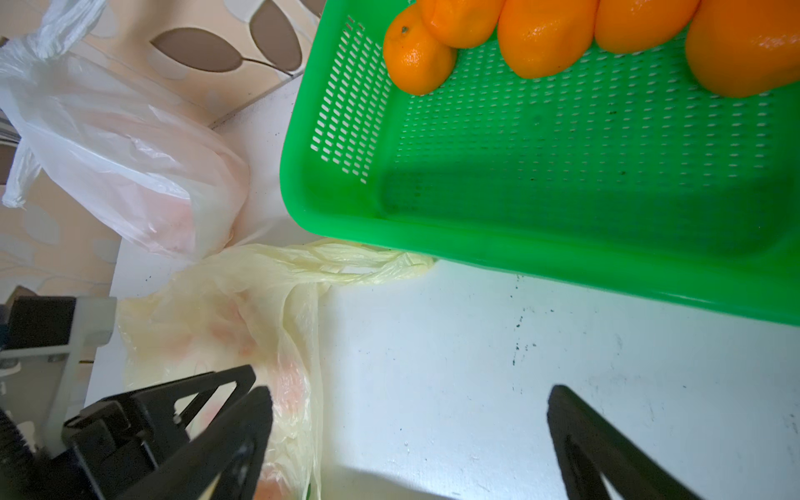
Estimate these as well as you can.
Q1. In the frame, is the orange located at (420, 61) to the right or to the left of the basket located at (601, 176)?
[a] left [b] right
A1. [a] left

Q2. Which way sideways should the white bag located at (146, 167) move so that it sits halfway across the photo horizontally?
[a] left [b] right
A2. [b] right

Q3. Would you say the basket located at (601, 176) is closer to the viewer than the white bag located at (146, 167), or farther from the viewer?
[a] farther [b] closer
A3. [b] closer

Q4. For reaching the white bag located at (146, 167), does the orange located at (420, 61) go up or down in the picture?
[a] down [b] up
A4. [a] down

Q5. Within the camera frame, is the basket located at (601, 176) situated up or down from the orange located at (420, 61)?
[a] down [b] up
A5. [a] down

